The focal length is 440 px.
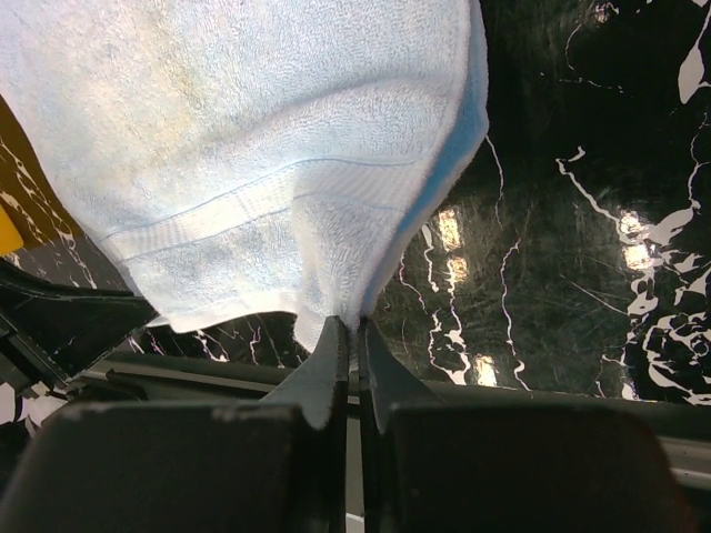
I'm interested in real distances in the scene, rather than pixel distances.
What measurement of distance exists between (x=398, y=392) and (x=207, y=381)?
1.175ft

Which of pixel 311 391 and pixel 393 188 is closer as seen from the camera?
pixel 311 391

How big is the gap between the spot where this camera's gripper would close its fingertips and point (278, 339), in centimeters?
17.7

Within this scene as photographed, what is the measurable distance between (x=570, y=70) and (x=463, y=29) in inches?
1.63

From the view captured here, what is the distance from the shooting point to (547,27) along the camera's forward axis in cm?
15.1

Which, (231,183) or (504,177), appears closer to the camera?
(504,177)

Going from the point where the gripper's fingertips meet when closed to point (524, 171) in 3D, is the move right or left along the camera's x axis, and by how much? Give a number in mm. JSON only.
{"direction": "right", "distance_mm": 70}

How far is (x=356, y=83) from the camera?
0.191m

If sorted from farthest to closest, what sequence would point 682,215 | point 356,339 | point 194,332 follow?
point 194,332 → point 682,215 → point 356,339

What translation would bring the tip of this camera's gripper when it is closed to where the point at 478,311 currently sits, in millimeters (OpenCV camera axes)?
(62, 1, 73)

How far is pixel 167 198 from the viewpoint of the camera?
0.288 m

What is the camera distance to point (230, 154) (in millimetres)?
245

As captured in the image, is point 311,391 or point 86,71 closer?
point 311,391

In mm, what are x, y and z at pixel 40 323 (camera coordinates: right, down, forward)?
(-219, 36, 295)

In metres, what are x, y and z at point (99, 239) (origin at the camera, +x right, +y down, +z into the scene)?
(-0.196, -0.024, 0.324)

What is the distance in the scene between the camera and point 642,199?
16.3cm

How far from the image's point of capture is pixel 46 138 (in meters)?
0.314

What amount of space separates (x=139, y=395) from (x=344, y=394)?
476 millimetres

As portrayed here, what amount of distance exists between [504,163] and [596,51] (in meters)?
0.049

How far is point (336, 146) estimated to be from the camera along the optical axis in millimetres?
206

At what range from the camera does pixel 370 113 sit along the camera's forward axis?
190mm

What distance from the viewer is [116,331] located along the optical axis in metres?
0.328

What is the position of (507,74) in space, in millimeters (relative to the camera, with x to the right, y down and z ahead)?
(56, -75, 164)

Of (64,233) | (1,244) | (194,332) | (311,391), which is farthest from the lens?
(1,244)

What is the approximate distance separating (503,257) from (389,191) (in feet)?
0.213

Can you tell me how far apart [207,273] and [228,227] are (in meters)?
0.044

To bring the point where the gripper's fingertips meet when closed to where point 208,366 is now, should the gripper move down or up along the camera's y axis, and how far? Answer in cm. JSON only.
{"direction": "down", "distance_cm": 6.5}
